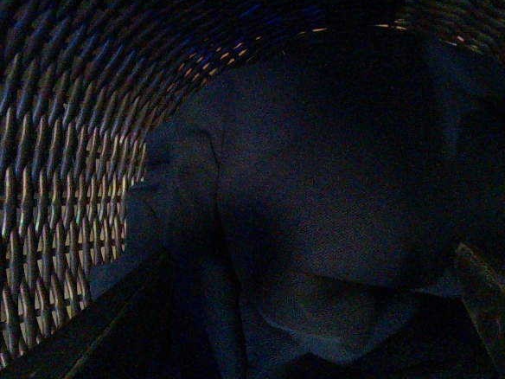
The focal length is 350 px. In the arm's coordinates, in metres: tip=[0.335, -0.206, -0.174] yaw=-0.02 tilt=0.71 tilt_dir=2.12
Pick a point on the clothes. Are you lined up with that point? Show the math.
Clothes: at (329, 196)
Where the gripper would land if lowered vertically: (330, 241)
Error right in the image ≈ -0.001 m
Error up in the image ≈ 0.016 m
Image right, in the arm's axes = (cos(yaw), sin(yaw)) = (cos(-0.02), sin(-0.02)) = (1.000, -0.020)
Image up, in the arm's axes = (-sin(yaw), cos(yaw)) = (0.020, 1.000)
Move = error right × image right + error up × image up = -0.001 × (1.000, -0.020) + 0.016 × (0.020, 1.000) = (-0.001, 0.016) m
Goal = tip + move = (0.335, -0.206) + (-0.001, 0.016) = (0.334, -0.190) m
Distance to move = √((-0.001)² + 0.016²) = 0.016 m
Lined up (within 0.02 m)? 0.016 < 0.02, so yes
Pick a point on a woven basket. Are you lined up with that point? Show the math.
Woven basket: at (61, 180)
Where the gripper would land if lowered vertically: (330, 241)
Error right in the image ≈ -0.163 m
Error up in the image ≈ 0.023 m
Image right, in the arm's axes = (cos(yaw), sin(yaw)) = (cos(-0.02), sin(-0.02)) = (1.000, -0.020)
Image up, in the arm's axes = (-sin(yaw), cos(yaw)) = (0.020, 1.000)
Move = error right × image right + error up × image up = -0.163 × (1.000, -0.020) + 0.023 × (0.020, 1.000) = (-0.163, 0.026) m
Goal = tip + move = (0.335, -0.206) + (-0.163, 0.026) = (0.172, -0.180) m
Distance to move = √((-0.163)² + 0.026²) = 0.165 m
Lined up (within 0.02 m)? 0.165 ≥ 0.02, so no
